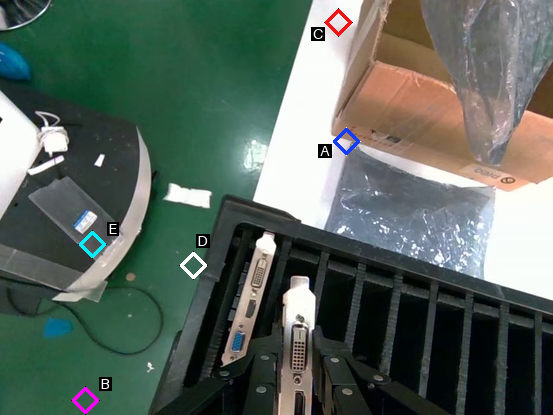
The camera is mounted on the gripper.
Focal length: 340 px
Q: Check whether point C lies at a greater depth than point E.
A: No
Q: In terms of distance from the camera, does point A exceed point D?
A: No
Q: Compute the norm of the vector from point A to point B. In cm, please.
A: The Euclidean distance from point A to point B measures 101.4 cm.
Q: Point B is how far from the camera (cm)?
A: The distance from the camera to point B is 95.0 cm.
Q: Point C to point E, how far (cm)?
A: The 3D distance between point C and point E comes to 73.1 cm.
